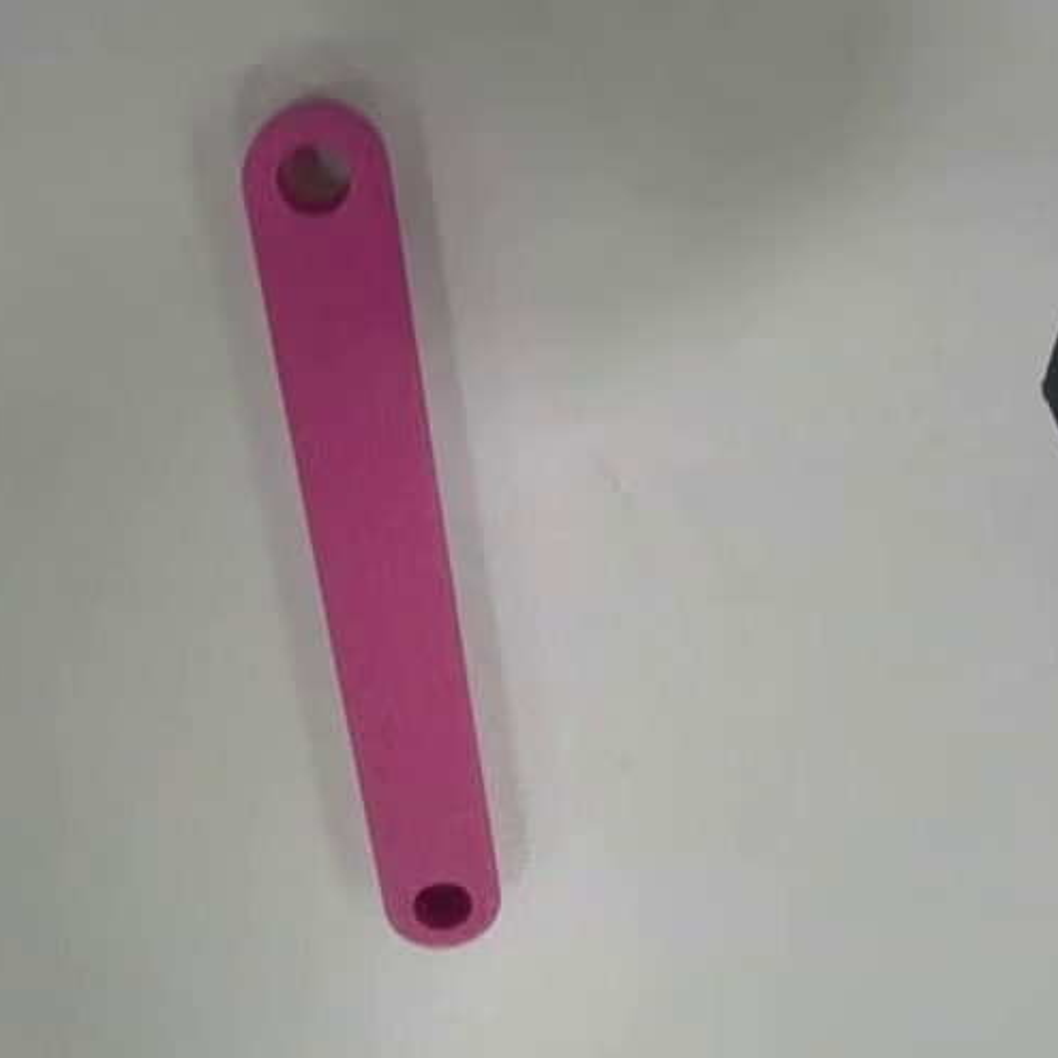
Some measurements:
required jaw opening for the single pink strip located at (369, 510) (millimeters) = 18
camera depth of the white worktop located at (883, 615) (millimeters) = 202
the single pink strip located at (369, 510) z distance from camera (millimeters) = 187
